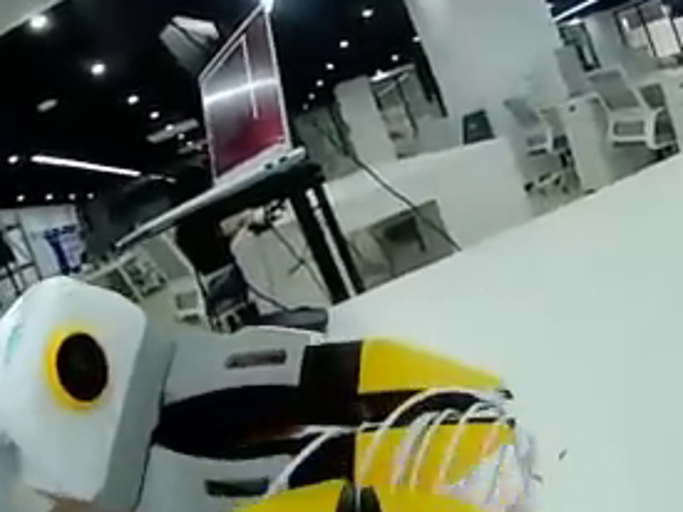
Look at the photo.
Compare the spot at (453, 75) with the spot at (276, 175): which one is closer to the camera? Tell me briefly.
The spot at (276, 175) is in front.
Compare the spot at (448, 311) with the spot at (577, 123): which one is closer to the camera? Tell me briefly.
The spot at (448, 311) is in front.
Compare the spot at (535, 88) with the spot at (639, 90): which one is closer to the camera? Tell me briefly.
The spot at (639, 90) is in front.
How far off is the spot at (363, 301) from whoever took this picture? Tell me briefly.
The depth is 0.63 meters.
